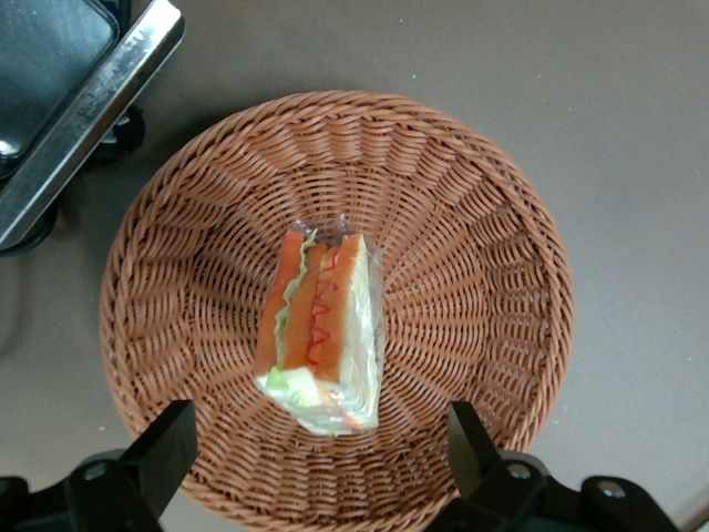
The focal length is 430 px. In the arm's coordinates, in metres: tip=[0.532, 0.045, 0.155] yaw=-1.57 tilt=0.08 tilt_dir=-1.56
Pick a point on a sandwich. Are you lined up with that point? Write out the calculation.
Sandwich: at (322, 334)
Spot straight below the gripper: (325, 387)
Gap right in the picture ≈ 0.000 m
Gap up in the picture ≈ 0.017 m
Picture right, in the arm's axes = (cos(yaw), sin(yaw)) = (cos(-1.57), sin(-1.57)) = (0.001, -1.000)
Picture up, in the arm's axes = (-sin(yaw), cos(yaw)) = (1.000, 0.001)
Move = gap right × picture right + gap up × picture up = 0.000 × (0.001, -1.000) + 0.017 × (1.000, 0.001) = (0.017, 0.000) m
Target = tip + move = (0.532, 0.045) + (0.017, 0.000) = (0.549, 0.045) m
Length of the move = √(0.017² + 0.000²) = 0.017 m
Lined up (within 0.02 m)? 0.017 < 0.02, so yes
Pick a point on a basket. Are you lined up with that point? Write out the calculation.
Basket: at (465, 222)
Spot straight below the gripper: (325, 387)
Gap right in the picture ≈ 0.101 m
Gap up in the picture ≈ 0.062 m
Picture right, in the arm's axes = (cos(yaw), sin(yaw)) = (cos(-1.57), sin(-1.57)) = (0.001, -1.000)
Picture up, in the arm's axes = (-sin(yaw), cos(yaw)) = (1.000, 0.001)
Move = gap right × picture right + gap up × picture up = 0.101 × (0.001, -1.000) + 0.062 × (1.000, 0.001) = (0.062, -0.101) m
Target = tip + move = (0.532, 0.045) + (0.062, -0.101) = (0.594, -0.056) m
Length of the move = √(0.062² + (-0.101)²) = 0.119 m
Lined up (within 0.02 m)? 0.119 ≥ 0.02, so no
